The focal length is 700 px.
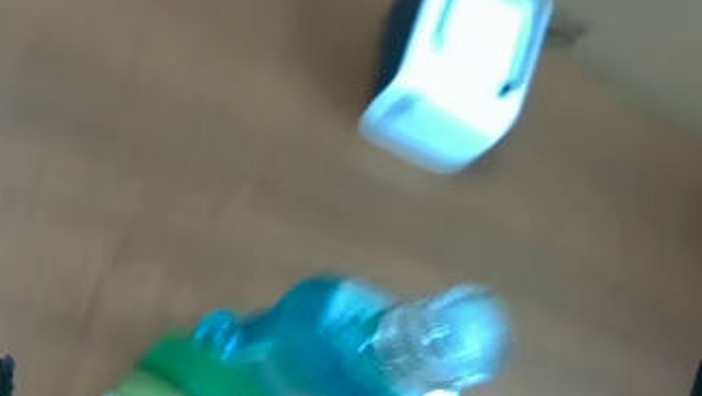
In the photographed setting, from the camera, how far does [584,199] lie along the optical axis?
571 mm

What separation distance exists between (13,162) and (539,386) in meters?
0.352

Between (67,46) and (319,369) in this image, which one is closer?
(319,369)

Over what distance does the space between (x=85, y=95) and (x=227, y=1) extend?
117mm

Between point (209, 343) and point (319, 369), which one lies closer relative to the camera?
point (319, 369)

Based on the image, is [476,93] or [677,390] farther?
[677,390]

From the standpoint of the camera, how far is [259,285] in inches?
15.22

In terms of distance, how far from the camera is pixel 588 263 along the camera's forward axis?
54.8 centimetres

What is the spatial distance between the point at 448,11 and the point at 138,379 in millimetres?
281

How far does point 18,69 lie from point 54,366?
0.488 ft

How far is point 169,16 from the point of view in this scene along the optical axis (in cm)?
40.7

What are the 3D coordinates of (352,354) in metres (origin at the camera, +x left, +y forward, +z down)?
(0.000, 0.253, 0.055)

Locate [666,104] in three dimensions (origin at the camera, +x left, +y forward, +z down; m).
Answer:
(-0.303, 0.668, -0.090)

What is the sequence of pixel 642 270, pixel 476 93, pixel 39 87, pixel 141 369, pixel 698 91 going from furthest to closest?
pixel 698 91 > pixel 642 270 > pixel 476 93 > pixel 39 87 > pixel 141 369

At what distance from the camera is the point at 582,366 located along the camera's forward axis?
19.94 inches

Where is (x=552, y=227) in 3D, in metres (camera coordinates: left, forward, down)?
(-0.153, 0.538, 0.021)

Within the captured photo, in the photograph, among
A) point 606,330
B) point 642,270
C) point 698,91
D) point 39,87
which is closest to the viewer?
point 39,87

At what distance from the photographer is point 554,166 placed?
56.3 cm

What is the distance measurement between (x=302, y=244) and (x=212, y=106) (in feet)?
0.315

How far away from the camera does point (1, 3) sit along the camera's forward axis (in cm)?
35.4

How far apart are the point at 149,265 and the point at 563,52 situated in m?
0.426

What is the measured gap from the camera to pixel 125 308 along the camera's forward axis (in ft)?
1.126

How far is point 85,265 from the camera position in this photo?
33.8 cm
